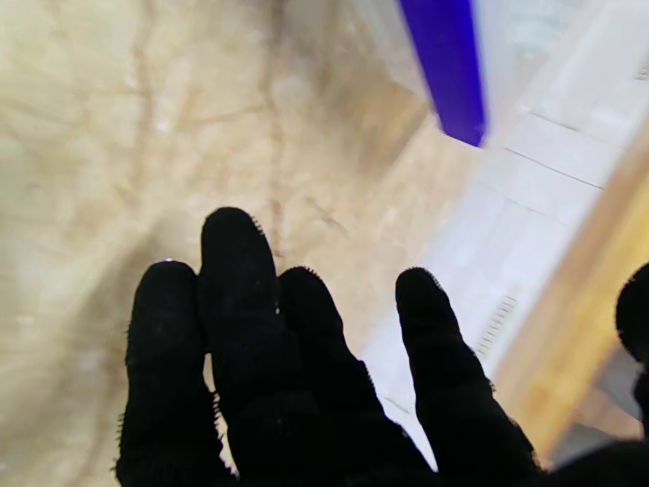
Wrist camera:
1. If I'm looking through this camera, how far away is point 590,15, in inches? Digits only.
17.1
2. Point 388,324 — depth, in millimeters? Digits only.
437
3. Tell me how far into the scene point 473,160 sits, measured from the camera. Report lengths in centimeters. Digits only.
40.5
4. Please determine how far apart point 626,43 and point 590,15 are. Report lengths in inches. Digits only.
2.1
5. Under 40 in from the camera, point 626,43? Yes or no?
Yes.
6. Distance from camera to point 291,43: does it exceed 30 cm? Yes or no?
No.
